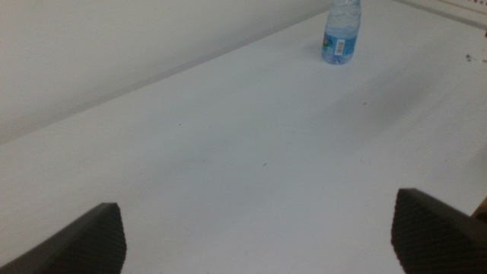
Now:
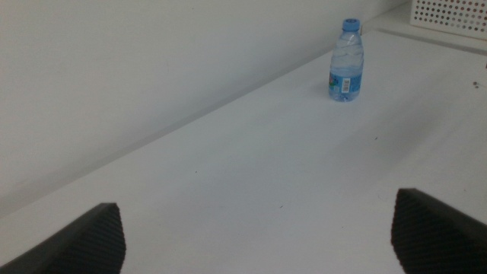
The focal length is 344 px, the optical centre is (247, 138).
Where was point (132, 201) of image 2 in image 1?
[111, 149]
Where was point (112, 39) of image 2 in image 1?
out of view
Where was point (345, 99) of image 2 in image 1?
[338, 62]
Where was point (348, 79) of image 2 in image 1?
[342, 41]
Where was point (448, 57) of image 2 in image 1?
[444, 27]
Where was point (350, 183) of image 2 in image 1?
[335, 145]
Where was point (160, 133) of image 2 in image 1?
[144, 83]
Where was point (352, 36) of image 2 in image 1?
out of view
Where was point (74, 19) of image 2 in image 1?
out of view
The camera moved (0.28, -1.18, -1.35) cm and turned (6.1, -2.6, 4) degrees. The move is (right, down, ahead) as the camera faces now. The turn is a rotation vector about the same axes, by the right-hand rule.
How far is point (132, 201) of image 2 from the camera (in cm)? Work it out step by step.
In image 1: (111, 149)
Lens distortion: small
With the camera's turn undone = (111, 149) rotated by (-6.1, 2.6, -4) degrees = (130, 194)
Disparity in y = 194 - 201 = -7 px, too small to triangulate
Depth by eye ≈ 56.9 cm
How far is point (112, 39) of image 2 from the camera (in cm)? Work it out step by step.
In image 1: out of view, so can't triangulate
Depth by eye ≈ 59.5 cm
